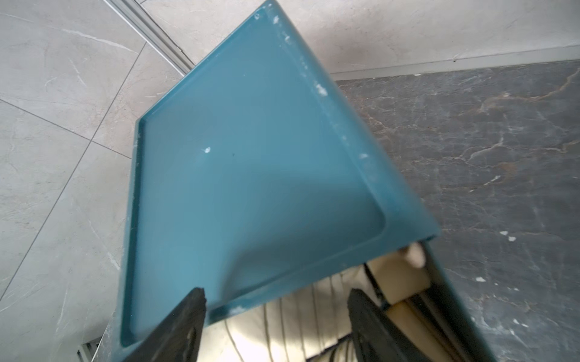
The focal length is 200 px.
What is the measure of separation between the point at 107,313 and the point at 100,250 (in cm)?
17.1

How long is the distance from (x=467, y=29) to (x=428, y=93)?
86mm

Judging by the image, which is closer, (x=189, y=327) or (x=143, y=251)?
(x=189, y=327)

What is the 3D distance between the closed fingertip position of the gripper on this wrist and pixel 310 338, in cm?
2.7

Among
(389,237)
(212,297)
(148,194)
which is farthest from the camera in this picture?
(148,194)

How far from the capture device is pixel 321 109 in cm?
10.7

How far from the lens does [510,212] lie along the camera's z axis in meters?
0.222

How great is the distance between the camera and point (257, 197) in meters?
0.109

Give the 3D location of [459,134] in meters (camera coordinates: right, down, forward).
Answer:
(0.240, -0.058, 0.269)

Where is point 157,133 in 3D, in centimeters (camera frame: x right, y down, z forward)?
(-11.5, -4.2, 19.2)

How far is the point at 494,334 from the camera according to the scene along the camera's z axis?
0.198m

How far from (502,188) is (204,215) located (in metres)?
0.319

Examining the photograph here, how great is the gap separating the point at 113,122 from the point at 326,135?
57.6 cm

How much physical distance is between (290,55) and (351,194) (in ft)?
0.323

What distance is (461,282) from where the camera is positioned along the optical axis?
0.221m

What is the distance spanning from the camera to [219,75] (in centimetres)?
17.0

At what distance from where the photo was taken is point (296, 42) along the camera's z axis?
133 millimetres

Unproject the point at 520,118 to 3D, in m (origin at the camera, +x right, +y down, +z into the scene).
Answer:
(0.292, -0.071, 0.245)

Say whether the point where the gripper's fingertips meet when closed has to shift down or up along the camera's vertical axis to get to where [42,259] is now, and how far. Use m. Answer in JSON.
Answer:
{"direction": "down", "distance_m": 0.102}

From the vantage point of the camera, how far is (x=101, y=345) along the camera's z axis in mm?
462

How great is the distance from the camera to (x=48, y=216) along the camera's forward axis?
42.0 cm

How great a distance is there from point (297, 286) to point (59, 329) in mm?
694

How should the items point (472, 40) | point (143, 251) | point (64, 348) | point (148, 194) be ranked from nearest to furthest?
point (143, 251), point (148, 194), point (472, 40), point (64, 348)

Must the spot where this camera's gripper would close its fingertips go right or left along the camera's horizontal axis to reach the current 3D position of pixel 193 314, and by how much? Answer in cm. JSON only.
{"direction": "left", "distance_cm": 3.5}

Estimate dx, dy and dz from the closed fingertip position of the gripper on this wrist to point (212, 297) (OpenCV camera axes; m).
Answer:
(-0.034, 0.003, 0.005)

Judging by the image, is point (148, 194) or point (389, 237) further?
point (148, 194)

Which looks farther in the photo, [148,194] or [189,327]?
[148,194]
